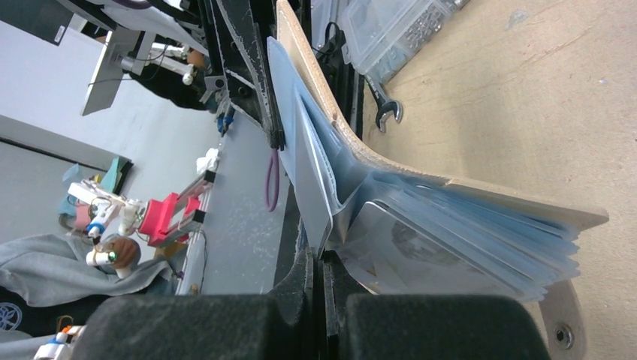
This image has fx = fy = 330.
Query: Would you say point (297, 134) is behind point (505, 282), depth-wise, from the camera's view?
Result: yes
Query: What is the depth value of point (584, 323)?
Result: 16.3 cm
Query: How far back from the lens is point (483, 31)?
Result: 28.7 cm
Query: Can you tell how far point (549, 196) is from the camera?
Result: 19.7 cm
